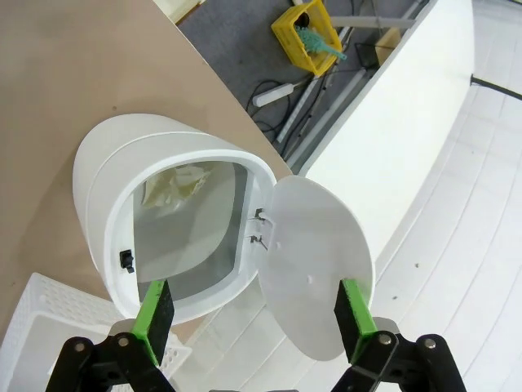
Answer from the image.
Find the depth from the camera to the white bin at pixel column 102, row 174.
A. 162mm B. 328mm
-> A. 162mm
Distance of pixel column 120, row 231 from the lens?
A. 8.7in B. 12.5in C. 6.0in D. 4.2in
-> C. 6.0in
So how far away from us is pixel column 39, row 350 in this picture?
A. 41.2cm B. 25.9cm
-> B. 25.9cm
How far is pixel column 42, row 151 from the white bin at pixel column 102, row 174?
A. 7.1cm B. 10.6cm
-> B. 10.6cm
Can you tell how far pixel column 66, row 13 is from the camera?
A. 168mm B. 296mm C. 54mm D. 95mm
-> A. 168mm
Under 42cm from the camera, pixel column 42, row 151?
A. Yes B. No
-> A. Yes
